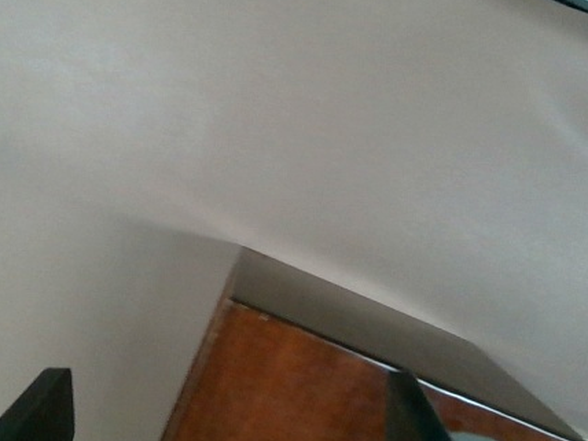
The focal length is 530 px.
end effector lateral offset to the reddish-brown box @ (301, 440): 3.5 cm right
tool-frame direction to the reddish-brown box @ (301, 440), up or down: down
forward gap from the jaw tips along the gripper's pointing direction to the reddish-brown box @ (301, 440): 16.8 cm
